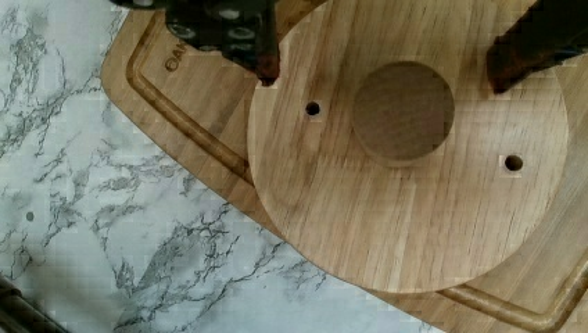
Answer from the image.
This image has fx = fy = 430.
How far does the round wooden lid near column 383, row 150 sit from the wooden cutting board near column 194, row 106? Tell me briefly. I'd say 14.2 cm.
